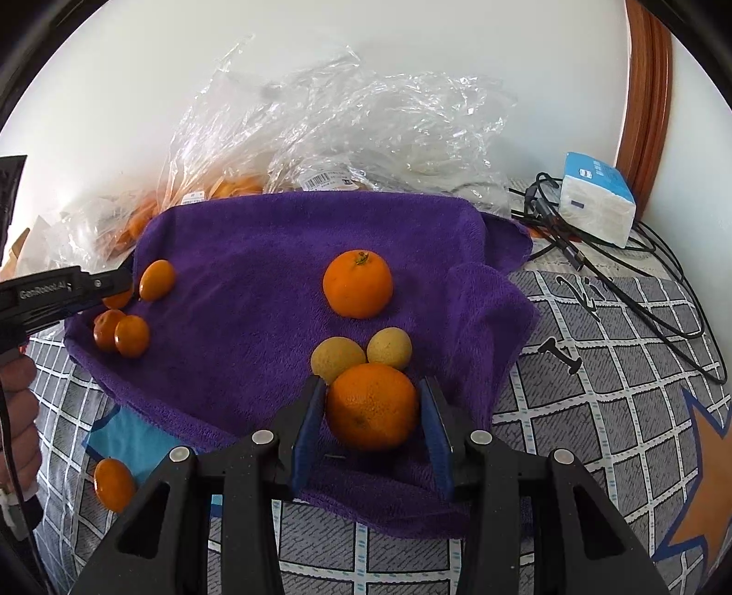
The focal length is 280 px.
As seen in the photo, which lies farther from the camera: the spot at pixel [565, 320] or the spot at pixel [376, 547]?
the spot at pixel [565, 320]

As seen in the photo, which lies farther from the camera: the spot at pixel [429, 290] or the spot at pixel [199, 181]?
the spot at pixel [199, 181]

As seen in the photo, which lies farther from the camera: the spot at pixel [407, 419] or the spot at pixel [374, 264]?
the spot at pixel [374, 264]

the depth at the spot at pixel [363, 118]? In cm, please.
26.0 cm

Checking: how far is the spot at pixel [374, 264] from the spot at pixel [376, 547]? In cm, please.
14.8 cm

